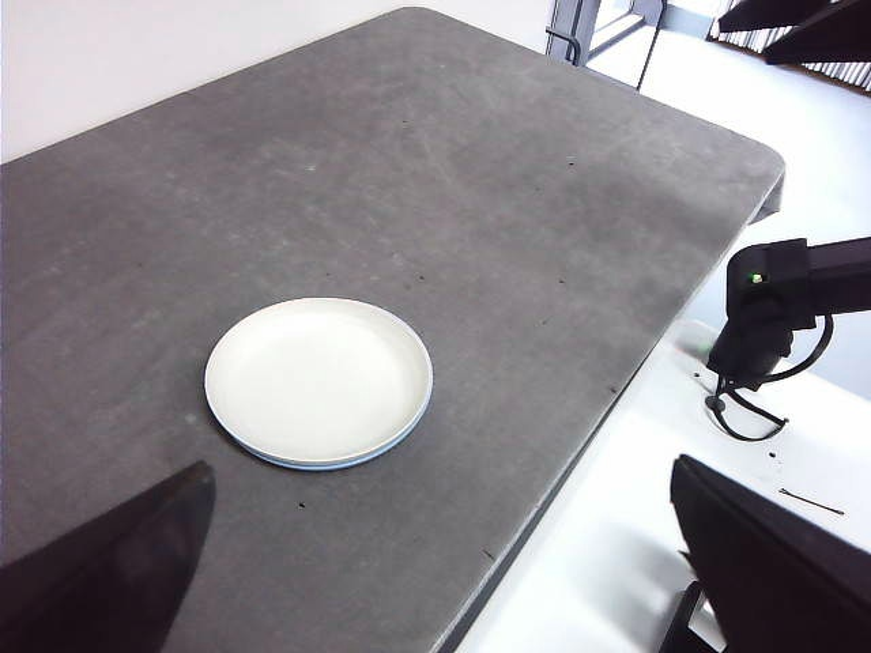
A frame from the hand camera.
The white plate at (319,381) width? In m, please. approximately 0.208 m
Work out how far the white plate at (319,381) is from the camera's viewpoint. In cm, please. approximately 59.5 cm
